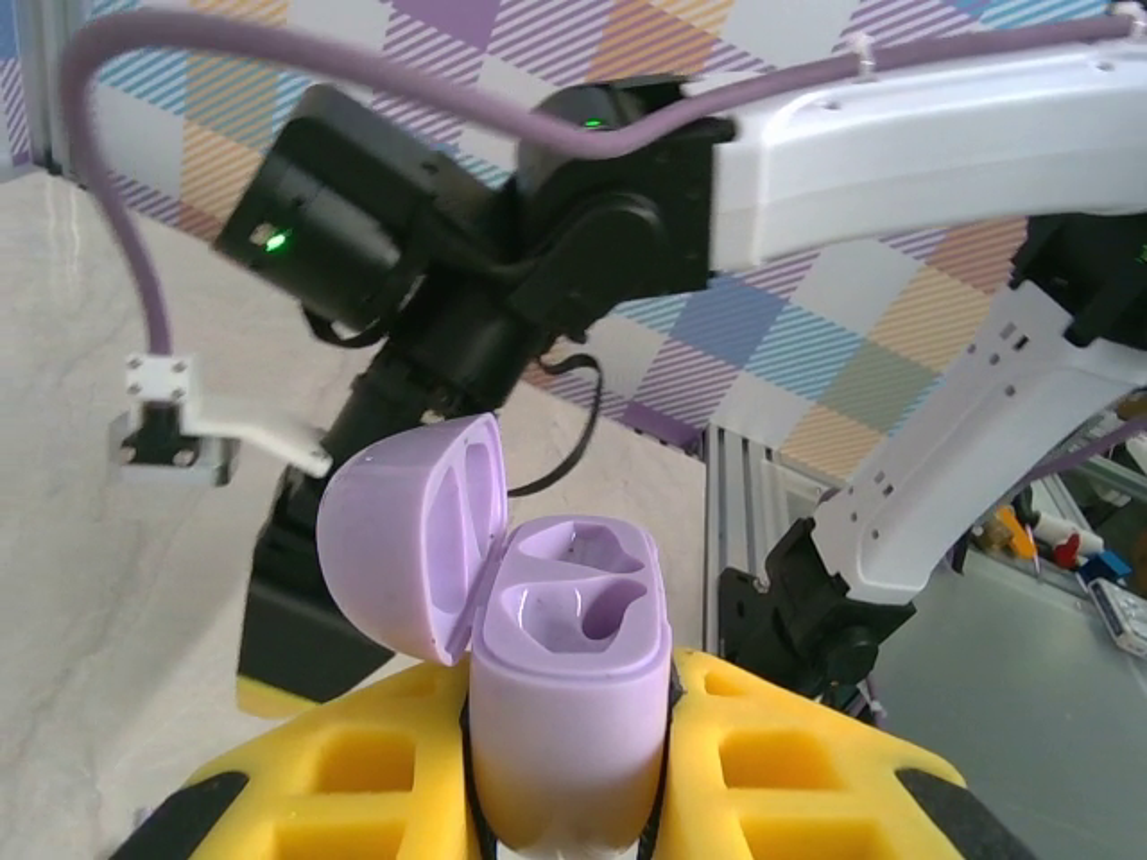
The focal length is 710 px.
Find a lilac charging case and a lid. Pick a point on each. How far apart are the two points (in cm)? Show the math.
Lilac charging case: pixel (556, 601), depth: about 7.6 cm
Lid: pixel (416, 509), depth: about 7.1 cm
Gap in the image plane: about 1.8 cm
Depth gap = 7.6 - 7.1 = 0.5 cm
Total distance = sqrt(gap in the image plane^2 + depth gap^2) = sqrt(1.8^2 + 0.5^2) = 1.9 cm
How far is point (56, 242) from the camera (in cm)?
59.9
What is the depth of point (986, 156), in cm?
24.4
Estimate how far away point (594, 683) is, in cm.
6.1
